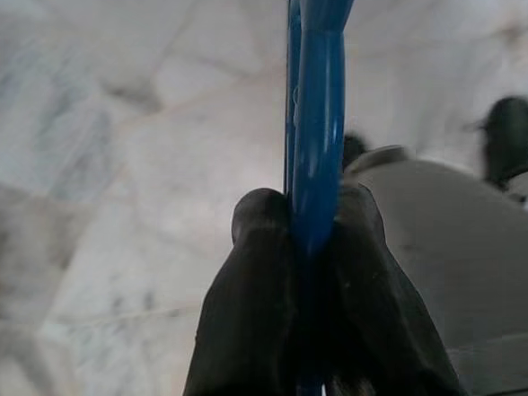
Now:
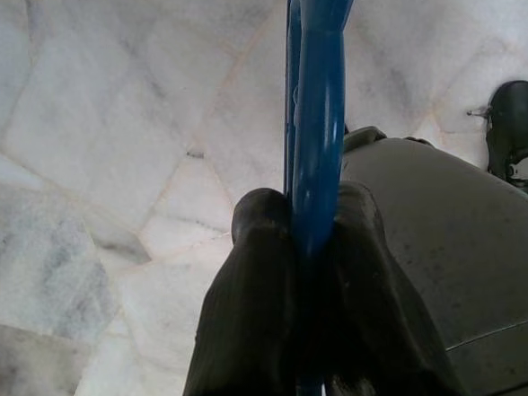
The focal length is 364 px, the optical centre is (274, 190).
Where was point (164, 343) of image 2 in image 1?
[170, 209]
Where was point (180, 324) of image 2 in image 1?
[188, 187]
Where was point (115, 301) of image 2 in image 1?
[119, 157]
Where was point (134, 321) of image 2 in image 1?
[138, 182]
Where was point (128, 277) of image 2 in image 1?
[136, 128]
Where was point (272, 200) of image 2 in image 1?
on the gripper
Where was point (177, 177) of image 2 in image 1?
[200, 6]
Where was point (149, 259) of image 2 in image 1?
[161, 106]
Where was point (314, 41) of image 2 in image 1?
on the gripper
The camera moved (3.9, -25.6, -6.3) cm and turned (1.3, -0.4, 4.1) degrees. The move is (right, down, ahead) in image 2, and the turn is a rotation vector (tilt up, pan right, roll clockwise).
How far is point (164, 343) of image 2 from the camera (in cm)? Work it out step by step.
Same point in image 1: (170, 209)
Lens distortion: small
Without the rotation = (170, 209) rotated by (-1.3, 0.4, -4.1) degrees = (174, 225)
Disparity in y = 225 - 343 = -118 px
Pixels from centre = 225 - 190 = 35 px
Depth = (focal length * move down - pixels from centre * move ahead) / disparity = (364 * (-25.6) - 35 * (-6.3)) / (-118) = (-9318.4 - (-220.5)) / (-118) = -9097.9 / (-118) = 77.1 cm
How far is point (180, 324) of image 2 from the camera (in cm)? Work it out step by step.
Same point in image 1: (188, 187)
Lens distortion: small
Without the rotation = (188, 187) rotated by (-1.3, 0.4, -4.1) degrees = (191, 201)
Disparity in y = 201 - 324 = -123 px
Pixels from centre = 201 - 190 = 11 px
Depth = (focal length * move down - pixels from centre * move ahead) / disparity = (364 * (-25.6) - 11 * (-6.3)) / (-123) = (-9318.4 - (-69.3)) / (-123) = -9249.1 / (-123) = 75.2 cm
